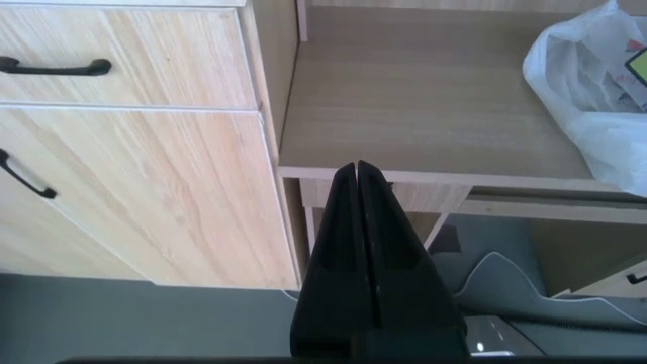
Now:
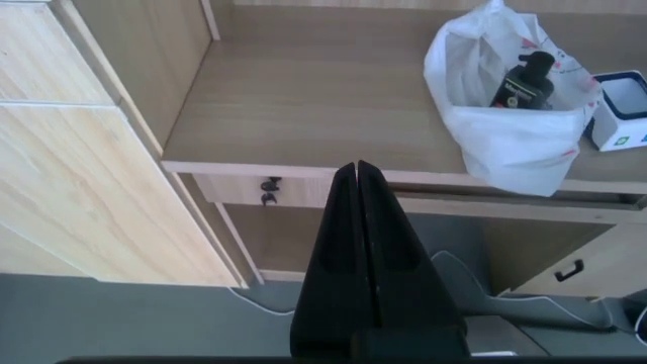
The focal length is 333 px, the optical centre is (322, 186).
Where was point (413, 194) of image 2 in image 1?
[520, 199]
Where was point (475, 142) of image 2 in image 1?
[608, 147]
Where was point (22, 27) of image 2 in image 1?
[199, 33]
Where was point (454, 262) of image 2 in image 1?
[506, 263]
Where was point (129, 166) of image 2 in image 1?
[243, 171]
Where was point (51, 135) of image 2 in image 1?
[175, 141]
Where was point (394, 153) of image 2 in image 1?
[512, 158]
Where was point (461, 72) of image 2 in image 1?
[563, 76]
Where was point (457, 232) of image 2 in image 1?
[506, 233]
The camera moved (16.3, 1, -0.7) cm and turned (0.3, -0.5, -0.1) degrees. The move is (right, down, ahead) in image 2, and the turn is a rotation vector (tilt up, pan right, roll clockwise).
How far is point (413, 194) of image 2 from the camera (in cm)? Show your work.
Match in image 1: (520, 199)
Lens distortion: small
Corrected for the turn = (520, 199) rotated by (-0.3, 0.5, 0.1) degrees = (524, 201)
Shift in x = 524 - 413 = 111 px
Pixels from centre = 524 - 322 = 202 px
Depth = (focal length * move right - pixels from centre * move ahead) / shift = (333 * 16.3 - 202 * (-0.7)) / 111 = (5427.9 - (-141.4)) / 111 = 5569.3 / 111 = 50.2 cm
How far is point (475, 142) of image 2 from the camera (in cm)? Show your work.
Match in image 1: (608, 147)
Lens distortion: small
Corrected for the turn = (608, 147) rotated by (-0.3, 0.5, 0.1) degrees = (613, 149)
Shift in x = 613 - 475 = 138 px
Pixels from centre = 613 - 322 = 291 px
Depth = (focal length * move right - pixels from centre * move ahead) / shift = (333 * 16.3 - 291 * (-0.7)) / 138 = (5427.9 - (-203.7)) / 138 = 5631.6 / 138 = 40.8 cm
